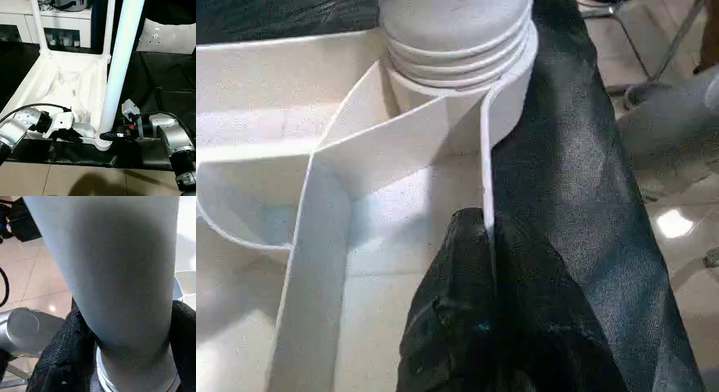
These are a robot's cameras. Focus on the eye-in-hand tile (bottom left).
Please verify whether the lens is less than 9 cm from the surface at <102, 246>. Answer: Yes
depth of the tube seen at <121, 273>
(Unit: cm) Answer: 5.7
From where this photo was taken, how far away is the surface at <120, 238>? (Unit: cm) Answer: 5.0
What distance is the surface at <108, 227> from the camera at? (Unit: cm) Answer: 4.8
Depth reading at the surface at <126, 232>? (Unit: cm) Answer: 4.9
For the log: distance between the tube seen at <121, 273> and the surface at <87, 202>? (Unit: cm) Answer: 2.3
